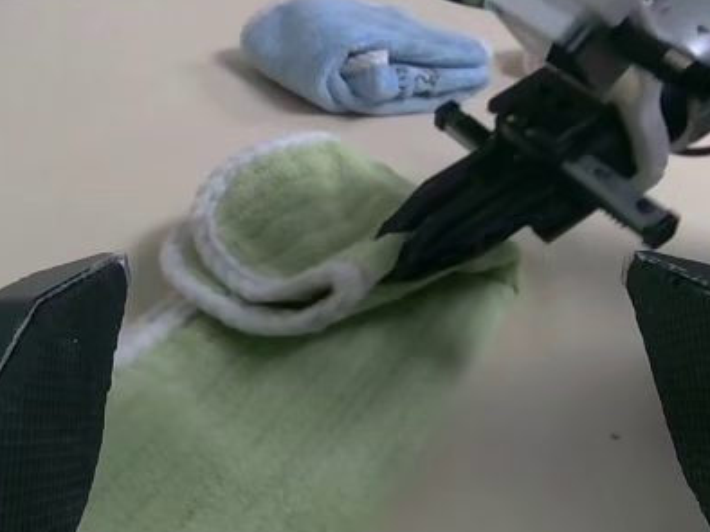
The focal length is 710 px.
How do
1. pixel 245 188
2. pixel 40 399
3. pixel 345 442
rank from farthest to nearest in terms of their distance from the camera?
pixel 245 188, pixel 345 442, pixel 40 399

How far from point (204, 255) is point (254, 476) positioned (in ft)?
0.298

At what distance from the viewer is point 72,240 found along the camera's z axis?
0.289m

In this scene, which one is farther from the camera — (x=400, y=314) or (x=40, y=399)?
(x=400, y=314)

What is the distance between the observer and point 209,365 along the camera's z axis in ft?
0.770

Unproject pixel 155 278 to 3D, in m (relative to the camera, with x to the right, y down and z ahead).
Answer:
(-0.080, 0.005, 0.279)

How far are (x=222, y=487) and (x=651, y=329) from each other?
5.51 inches

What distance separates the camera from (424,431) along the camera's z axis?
0.245 metres

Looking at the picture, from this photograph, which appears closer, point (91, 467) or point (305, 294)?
point (91, 467)

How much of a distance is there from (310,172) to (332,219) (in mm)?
24

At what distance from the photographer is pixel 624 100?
0.844 ft

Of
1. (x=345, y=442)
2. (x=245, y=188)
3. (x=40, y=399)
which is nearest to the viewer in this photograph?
(x=40, y=399)

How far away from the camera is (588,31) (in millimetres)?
234

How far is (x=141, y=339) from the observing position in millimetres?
239

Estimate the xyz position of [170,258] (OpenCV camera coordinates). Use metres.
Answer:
(-0.070, -0.003, 0.265)

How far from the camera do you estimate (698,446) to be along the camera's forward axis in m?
0.088

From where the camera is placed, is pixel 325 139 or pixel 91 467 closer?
pixel 91 467

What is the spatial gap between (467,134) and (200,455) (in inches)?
6.84

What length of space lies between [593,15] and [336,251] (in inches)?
5.09

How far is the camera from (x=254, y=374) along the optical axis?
0.774ft

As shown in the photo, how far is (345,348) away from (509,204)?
0.084 m

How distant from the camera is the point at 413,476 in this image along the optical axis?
229 millimetres

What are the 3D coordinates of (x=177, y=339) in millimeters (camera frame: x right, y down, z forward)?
(-61, 25, 241)
